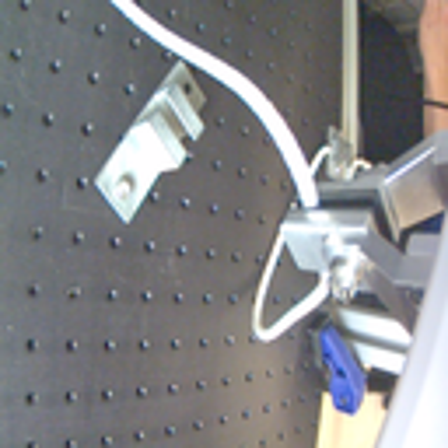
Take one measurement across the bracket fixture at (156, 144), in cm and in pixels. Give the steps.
Actual size ≈ 3.7 cm
Opposite edges: (130, 126), (181, 162)
Size in pixels = sqrt((181 - 130)^2 + (162 - 126)^2) = 62 px
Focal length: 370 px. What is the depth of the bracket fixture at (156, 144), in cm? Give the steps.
Depth = focal length * actual size / size in pixels = 370 * 3.7 / 62 = 22.1 cm
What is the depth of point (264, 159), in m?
0.300
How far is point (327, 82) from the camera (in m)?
0.354
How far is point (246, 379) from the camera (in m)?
0.296
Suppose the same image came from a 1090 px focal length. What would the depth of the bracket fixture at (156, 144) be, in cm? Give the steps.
Depth = focal length * actual size / size in pixels = 1090 * 3.7 / 62 = 65.0 cm
